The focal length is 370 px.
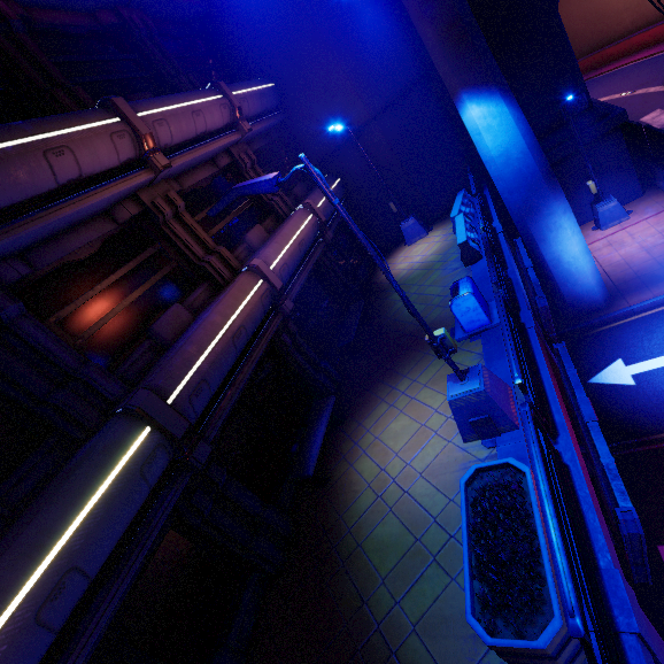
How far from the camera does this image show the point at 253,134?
14109mm

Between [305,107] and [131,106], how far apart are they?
30.9 ft

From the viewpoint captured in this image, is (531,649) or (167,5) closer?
(531,649)

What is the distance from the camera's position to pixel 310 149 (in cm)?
1709

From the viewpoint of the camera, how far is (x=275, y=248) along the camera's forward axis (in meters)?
11.0

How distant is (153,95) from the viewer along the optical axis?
1126cm

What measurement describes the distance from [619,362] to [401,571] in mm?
9880

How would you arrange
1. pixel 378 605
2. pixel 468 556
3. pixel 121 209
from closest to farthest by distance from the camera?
pixel 468 556, pixel 378 605, pixel 121 209

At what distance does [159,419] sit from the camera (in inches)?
237

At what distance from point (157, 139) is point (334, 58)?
9611mm

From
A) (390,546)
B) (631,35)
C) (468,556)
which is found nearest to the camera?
(468,556)

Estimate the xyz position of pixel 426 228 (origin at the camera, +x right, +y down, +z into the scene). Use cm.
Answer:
(435, -479, 1704)

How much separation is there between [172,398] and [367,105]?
14.7 m

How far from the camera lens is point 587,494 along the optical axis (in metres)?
4.91

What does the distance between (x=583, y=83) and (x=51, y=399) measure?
20.3 metres

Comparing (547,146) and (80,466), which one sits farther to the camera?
(547,146)

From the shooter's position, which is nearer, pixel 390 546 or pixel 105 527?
pixel 105 527

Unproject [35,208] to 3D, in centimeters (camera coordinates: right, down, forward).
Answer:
(-518, -215, 634)

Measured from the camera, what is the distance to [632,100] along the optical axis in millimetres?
24660

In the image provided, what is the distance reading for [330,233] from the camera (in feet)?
47.2

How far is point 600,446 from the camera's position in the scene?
17.7ft

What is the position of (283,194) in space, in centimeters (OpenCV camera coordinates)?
(-186, -520, 1392)

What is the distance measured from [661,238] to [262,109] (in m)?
15.9
